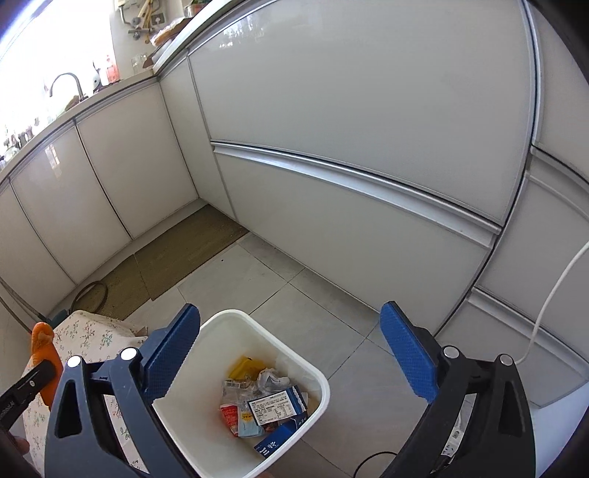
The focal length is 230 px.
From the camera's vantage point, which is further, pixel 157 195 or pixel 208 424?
pixel 157 195

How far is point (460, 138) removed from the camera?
172mm

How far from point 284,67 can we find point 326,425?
69.7 centimetres

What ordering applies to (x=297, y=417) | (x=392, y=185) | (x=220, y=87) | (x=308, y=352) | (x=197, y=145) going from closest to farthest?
(x=392, y=185) < (x=297, y=417) < (x=220, y=87) < (x=308, y=352) < (x=197, y=145)

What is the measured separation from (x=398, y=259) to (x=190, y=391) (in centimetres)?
43.8

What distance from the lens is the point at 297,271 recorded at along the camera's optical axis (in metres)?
0.727

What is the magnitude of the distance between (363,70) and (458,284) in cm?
32.3

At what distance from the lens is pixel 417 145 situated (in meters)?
0.219

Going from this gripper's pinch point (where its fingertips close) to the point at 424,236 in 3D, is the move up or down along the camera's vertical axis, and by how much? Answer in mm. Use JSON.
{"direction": "up", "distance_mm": 45}

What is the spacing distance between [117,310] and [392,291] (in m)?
0.960

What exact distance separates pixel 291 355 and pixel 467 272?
0.892ft

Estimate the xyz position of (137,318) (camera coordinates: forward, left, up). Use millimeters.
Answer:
(658, 555, -276)

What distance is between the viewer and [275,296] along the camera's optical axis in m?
0.668

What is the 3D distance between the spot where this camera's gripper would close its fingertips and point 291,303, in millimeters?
532

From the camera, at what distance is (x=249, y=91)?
0.367 metres

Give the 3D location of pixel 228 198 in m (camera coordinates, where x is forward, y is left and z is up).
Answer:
(0.758, 0.213, 0.157)

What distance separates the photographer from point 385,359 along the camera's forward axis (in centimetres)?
46.8

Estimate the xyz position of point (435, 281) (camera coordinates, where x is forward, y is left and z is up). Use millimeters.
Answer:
(304, -230, -61)

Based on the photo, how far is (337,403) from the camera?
41.5 cm

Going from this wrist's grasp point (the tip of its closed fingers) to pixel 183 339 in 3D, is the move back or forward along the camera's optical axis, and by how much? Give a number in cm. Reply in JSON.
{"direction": "back", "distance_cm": 4.5}

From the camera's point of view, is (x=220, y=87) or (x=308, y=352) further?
(x=308, y=352)

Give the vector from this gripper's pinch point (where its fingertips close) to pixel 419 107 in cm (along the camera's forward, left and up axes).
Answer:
(5.9, -14.1, 18.7)

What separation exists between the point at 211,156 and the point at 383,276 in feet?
2.024

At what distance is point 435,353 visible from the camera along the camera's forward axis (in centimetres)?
6.2

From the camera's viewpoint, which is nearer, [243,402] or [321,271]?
[243,402]

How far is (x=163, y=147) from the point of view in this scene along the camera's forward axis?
820mm

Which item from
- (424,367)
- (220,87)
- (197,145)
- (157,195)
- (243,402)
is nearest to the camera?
(424,367)
